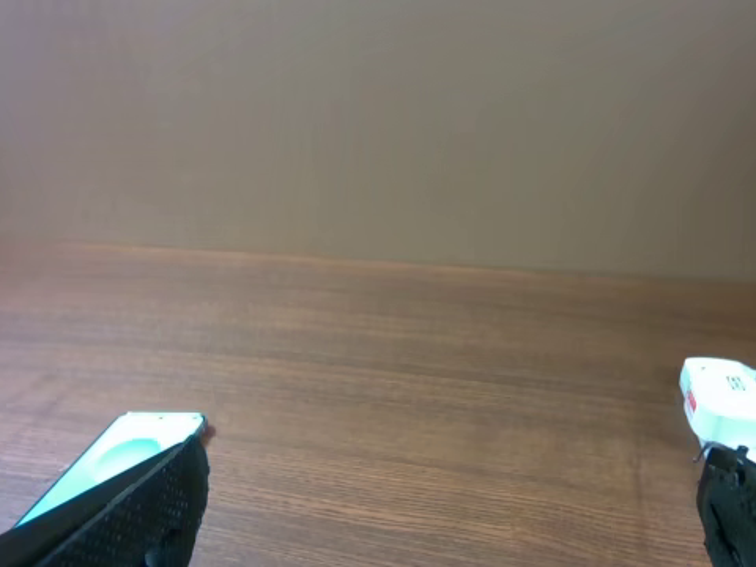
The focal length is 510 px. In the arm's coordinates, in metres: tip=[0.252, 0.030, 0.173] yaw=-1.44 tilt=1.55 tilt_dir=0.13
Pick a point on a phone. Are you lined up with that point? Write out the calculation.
Phone: pixel (142, 433)
Where the gripper would land, going straight down: below the image
Offset right in the image ≈ -0.222 m
Offset up in the image ≈ 0.205 m
Image right, in the arm's axes = (cos(yaw), sin(yaw)) = (cos(-1.44), sin(-1.44)) = (0.130, -0.991)
Image up, in the arm's axes = (-sin(yaw), cos(yaw)) = (0.991, 0.130)
Move = offset right × image right + offset up × image up = -0.222 × (0.130, -0.991) + 0.205 × (0.991, 0.130) = (0.174, 0.247) m
New position = tip + move = (0.252, 0.030) + (0.174, 0.247) = (0.426, 0.277) m
Distance to move = √(0.174² + 0.247²) = 0.302 m
Lined up (within 0.02 m)? 0.302 ≥ 0.02, so no
